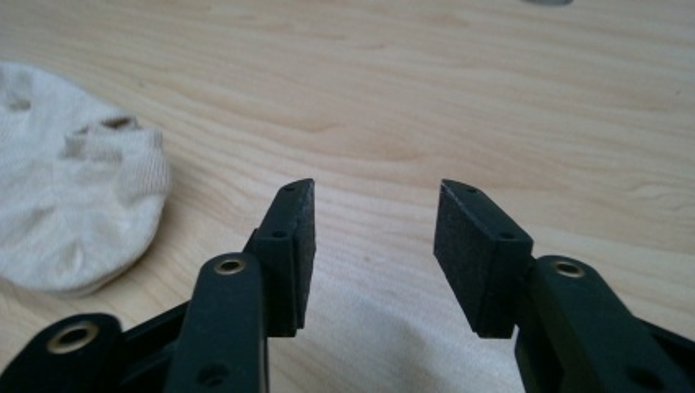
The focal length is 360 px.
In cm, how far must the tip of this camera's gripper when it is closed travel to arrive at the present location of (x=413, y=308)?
4.1

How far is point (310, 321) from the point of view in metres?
0.126

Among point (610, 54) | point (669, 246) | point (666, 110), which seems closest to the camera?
point (669, 246)

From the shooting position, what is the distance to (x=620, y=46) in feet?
0.826

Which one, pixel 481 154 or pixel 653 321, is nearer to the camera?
pixel 653 321

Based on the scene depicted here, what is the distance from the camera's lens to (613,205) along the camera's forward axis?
0.158m

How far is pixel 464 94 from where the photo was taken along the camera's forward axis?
217 mm

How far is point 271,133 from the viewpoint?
196mm

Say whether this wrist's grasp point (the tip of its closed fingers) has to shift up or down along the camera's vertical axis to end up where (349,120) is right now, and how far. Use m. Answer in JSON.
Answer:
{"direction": "up", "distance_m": 0.049}

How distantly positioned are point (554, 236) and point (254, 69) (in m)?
0.204

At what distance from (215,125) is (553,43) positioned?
0.794ft

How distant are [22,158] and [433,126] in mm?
212

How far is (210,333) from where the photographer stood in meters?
0.052

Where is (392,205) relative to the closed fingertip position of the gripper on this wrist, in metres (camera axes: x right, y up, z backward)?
(0.012, 0.002, -0.048)

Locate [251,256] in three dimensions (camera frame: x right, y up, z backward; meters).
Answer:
(-0.019, -0.012, -0.071)

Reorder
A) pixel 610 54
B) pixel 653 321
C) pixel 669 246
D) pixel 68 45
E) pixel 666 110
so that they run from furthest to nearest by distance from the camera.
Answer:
1. pixel 68 45
2. pixel 610 54
3. pixel 666 110
4. pixel 669 246
5. pixel 653 321

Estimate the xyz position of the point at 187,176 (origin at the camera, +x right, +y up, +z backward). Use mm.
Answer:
(-79, 10, -176)

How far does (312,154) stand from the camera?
0.184 metres

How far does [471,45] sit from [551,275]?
0.772ft

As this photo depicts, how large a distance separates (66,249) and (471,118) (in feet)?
0.670

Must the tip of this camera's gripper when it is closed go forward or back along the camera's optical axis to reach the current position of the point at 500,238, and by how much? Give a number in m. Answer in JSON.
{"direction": "back", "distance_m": 0.042}

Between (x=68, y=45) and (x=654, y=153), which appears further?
(x=68, y=45)

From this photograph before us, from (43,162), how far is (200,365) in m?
0.185

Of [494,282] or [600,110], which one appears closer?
[494,282]

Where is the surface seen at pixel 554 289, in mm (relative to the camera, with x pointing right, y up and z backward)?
(36, -16, -61)

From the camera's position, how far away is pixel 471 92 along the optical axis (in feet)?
0.715

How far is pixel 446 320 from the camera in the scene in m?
0.125
